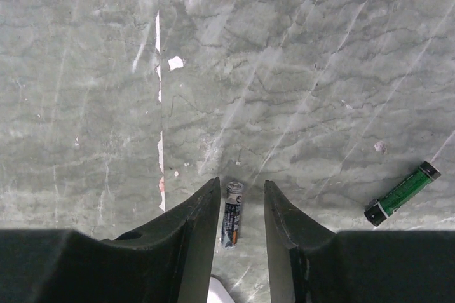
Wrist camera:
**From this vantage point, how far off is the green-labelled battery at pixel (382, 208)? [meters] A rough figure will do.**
0.15 metres

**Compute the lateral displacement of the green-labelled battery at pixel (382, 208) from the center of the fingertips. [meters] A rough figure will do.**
right by 0.08 metres

